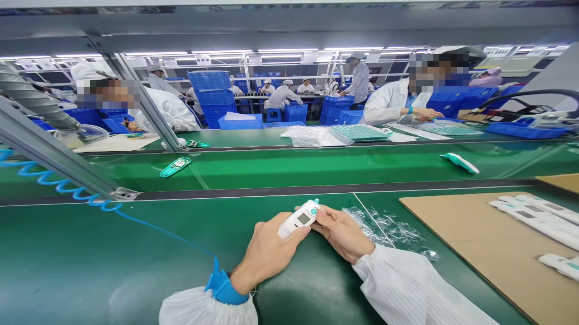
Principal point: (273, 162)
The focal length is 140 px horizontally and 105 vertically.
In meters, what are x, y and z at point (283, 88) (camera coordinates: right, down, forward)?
(0.191, -1.857, 2.667)

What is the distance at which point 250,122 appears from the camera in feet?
5.17

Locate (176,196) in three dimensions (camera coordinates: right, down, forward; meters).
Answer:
(-0.283, 0.132, 0.410)

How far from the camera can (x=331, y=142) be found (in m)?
0.71

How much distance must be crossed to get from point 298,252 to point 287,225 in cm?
8.4

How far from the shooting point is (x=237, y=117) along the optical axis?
1925 mm

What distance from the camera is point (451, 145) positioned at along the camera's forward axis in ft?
3.48

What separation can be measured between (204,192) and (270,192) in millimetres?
196

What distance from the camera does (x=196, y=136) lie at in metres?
0.97

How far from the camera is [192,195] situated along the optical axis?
410 mm

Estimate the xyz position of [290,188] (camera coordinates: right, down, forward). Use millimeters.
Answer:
(52, 104, 416)

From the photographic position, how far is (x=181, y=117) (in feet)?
2.83

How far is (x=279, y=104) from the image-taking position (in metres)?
2.92

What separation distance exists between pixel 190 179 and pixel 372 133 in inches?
41.75

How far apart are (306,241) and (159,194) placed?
1.453ft

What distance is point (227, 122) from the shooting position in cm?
164.9

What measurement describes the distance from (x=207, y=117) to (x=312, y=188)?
9.238 feet
